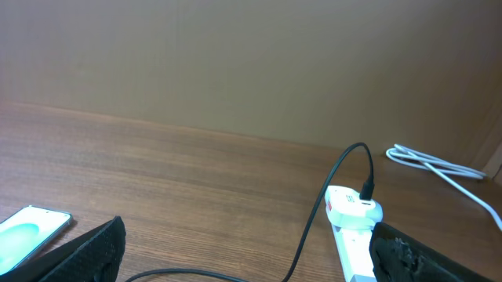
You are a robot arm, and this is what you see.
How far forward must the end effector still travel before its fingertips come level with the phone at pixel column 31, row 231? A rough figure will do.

Roughly 15cm ahead of the tips.

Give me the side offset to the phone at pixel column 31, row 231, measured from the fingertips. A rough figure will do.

That's 25cm left.

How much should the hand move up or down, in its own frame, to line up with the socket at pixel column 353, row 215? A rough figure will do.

In the gripper's own frame, the vertical correction needed to align with the socket at pixel column 353, row 215 is 15cm down.

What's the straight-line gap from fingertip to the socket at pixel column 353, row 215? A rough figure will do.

The fingertips are 28cm from the socket at pixel column 353, row 215.

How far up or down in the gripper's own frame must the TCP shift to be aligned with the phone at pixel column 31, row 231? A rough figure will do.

The up/down move of the end effector in its own frame that lines it up with the phone at pixel column 31, row 231 is 15cm down.

